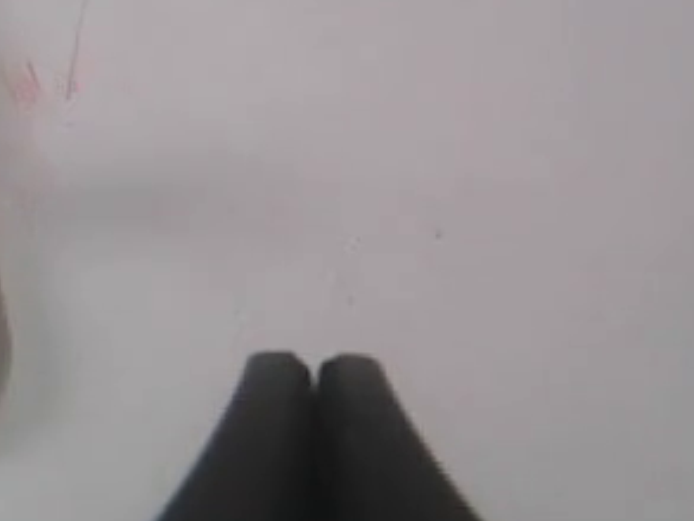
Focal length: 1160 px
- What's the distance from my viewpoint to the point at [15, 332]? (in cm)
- 29.6 centimetres
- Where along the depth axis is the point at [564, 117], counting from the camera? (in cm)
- 27.7 centimetres
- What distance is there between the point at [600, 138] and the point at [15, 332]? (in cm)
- 15.3 centimetres
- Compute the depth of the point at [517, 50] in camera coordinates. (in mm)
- 279 millimetres
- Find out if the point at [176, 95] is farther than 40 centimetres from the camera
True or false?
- false
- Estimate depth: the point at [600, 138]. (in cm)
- 27.5 centimetres
